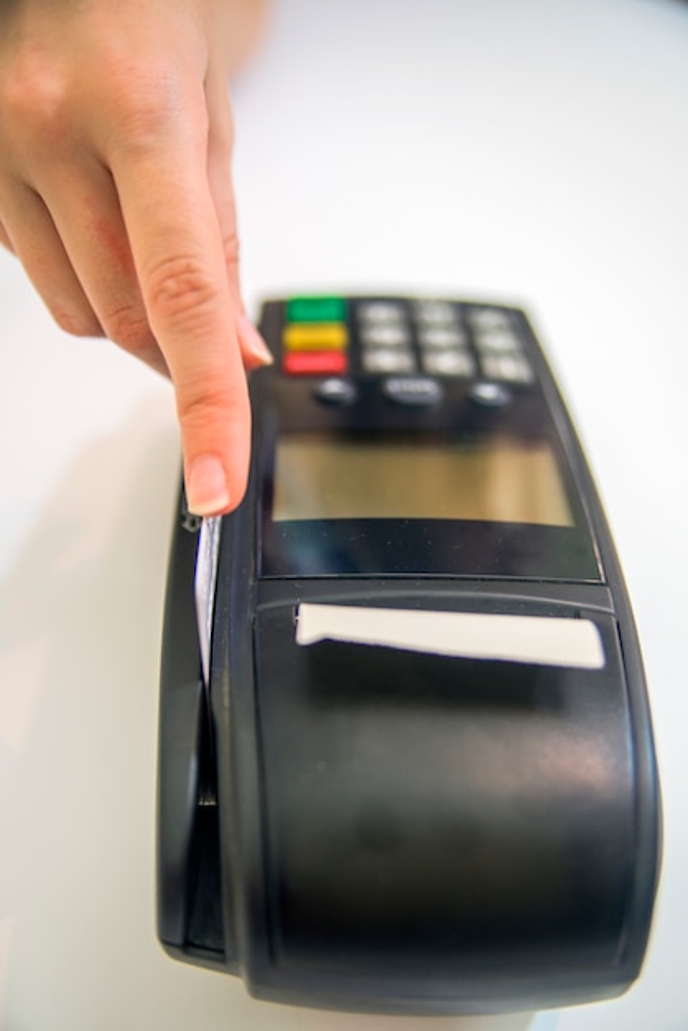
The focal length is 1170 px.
Q1. So how far away from us is the screen bezel at pixel 425,541 in this picture? Reply in plain English.
A1. I'd estimate 23.8 cm.

Q2. What is the depth value of the white paper slip at pixel 458,634? Reply in plain English.
A2. Somewhere near 22.1 cm.

Q3. What is the distance between the camera and the display screen at pixel 418,480? Reply in plain English.
A3. Somewhere near 25.3 cm.

